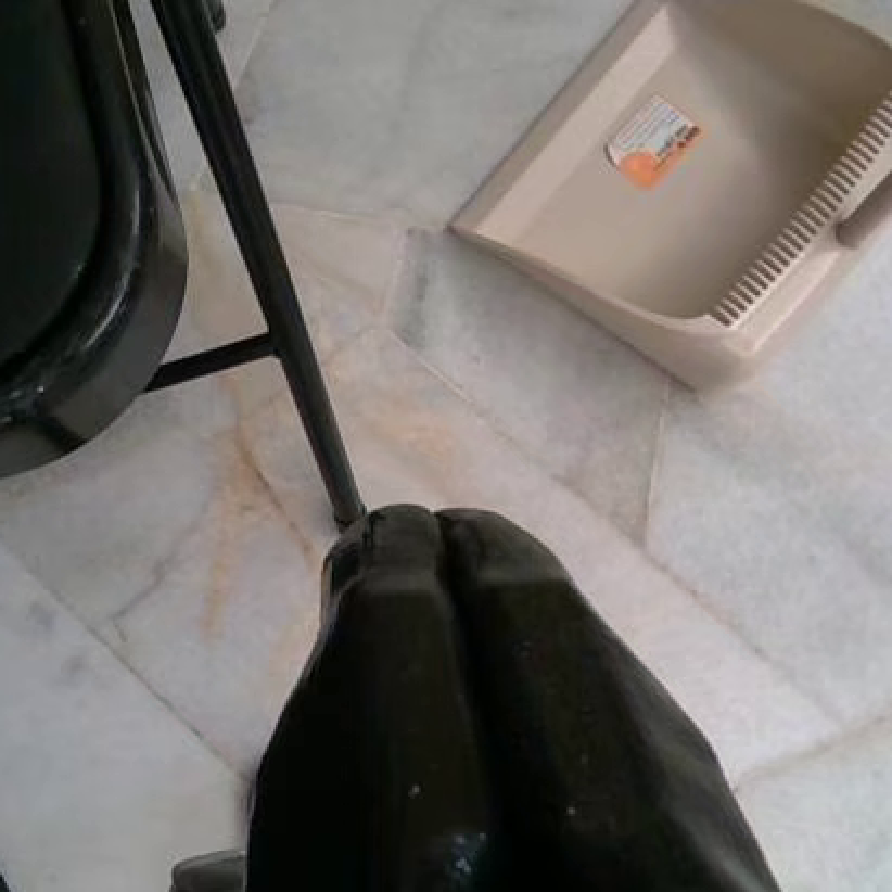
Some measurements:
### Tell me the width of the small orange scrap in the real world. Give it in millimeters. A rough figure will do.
Roughly 43 millimeters.

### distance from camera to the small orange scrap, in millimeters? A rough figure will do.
Roughly 642 millimeters.

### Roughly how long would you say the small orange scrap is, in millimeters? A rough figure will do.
Roughly 61 millimeters.

